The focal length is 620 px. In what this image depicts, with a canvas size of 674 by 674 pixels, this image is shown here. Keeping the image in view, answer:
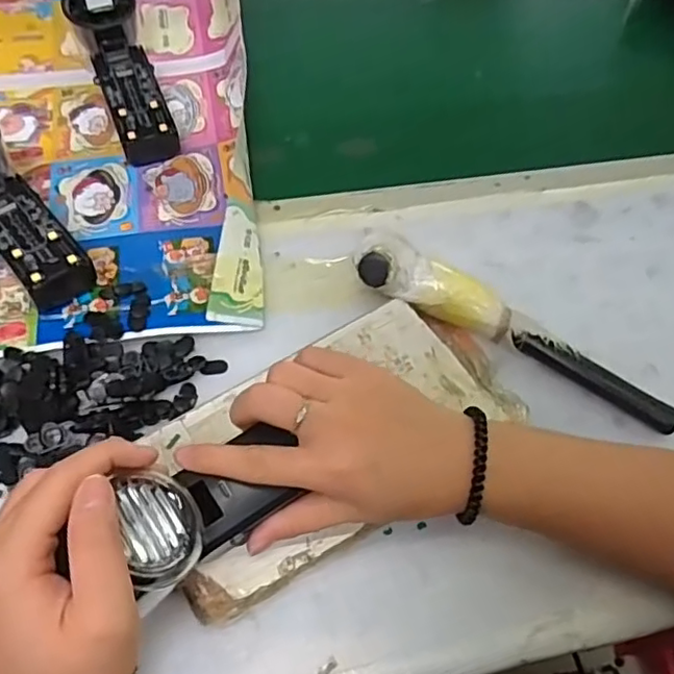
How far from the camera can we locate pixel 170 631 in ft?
1.026

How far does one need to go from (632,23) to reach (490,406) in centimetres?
57.3

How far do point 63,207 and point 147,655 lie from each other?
0.324m

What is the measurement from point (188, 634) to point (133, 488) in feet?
0.335

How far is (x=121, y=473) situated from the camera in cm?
26.3

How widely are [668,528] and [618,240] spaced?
0.248 meters

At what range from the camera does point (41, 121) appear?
1.713 ft

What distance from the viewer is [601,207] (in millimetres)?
493

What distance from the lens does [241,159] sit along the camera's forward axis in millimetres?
474

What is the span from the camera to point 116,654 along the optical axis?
0.744 ft

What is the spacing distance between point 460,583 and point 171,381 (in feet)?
0.683

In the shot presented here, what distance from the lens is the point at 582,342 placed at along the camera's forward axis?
443 millimetres

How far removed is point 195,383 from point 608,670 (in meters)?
0.983

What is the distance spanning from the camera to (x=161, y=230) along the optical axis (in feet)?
1.489

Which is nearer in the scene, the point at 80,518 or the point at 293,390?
the point at 80,518

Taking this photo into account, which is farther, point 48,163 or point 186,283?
point 48,163

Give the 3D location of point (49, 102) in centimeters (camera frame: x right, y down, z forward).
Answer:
(-24.5, -19.8, 53.4)

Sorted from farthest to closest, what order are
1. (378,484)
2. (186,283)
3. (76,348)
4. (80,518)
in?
(186,283), (76,348), (378,484), (80,518)

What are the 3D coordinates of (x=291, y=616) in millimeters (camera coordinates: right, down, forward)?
(-25, 150, 324)

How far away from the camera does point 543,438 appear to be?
32.6cm

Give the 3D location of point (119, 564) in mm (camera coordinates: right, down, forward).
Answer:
(-82, 86, 227)

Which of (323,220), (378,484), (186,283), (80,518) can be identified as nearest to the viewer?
(80,518)

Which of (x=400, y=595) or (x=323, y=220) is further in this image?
(x=323, y=220)
